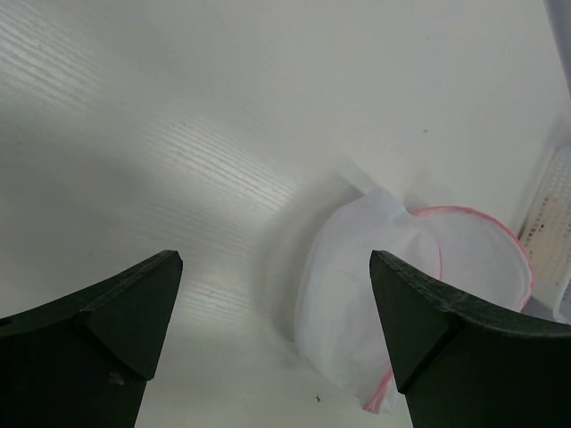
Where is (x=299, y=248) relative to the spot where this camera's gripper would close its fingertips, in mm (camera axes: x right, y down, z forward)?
(17, 12, 189)

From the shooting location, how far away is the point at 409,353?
106 millimetres

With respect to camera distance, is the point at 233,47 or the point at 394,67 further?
the point at 394,67

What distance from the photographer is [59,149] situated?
20.6cm

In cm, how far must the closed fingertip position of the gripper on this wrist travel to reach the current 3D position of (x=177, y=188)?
13.4

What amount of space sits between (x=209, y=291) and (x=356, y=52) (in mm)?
251

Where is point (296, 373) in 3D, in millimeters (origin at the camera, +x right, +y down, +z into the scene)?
(10, 170, 384)

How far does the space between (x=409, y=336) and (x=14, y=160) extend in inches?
8.75

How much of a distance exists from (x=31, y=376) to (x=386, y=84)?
1.188ft

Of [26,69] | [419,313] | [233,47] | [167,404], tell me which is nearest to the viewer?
[419,313]

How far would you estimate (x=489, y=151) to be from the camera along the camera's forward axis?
51.1cm

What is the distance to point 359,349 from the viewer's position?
320 mm

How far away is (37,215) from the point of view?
208 millimetres

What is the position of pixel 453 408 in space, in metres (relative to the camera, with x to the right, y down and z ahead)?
(0.038, 0.044, 0.080)

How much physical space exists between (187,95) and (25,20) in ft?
0.304

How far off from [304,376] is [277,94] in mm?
303

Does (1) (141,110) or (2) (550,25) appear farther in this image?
(2) (550,25)

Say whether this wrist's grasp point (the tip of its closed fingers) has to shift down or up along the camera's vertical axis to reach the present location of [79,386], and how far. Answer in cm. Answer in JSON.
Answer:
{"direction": "down", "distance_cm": 2.2}

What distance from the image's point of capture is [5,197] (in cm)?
19.7

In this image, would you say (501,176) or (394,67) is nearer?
(394,67)

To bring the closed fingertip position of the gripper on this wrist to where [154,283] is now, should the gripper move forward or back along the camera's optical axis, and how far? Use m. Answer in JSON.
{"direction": "back", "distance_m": 0.026}

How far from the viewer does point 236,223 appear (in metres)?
0.290

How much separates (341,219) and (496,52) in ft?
1.103

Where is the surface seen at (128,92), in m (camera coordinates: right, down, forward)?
(-0.101, -0.080, 0.219)

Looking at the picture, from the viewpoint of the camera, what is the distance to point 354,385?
12.36 inches

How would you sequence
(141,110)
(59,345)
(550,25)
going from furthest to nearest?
(550,25) > (141,110) > (59,345)

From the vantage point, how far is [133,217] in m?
0.241
